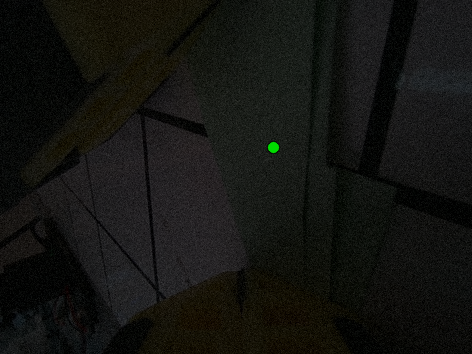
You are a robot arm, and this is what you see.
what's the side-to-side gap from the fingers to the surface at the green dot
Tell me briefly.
About 0.008 m to the right.
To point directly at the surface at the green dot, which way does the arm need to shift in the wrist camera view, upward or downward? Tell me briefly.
Up, in the camera frame.
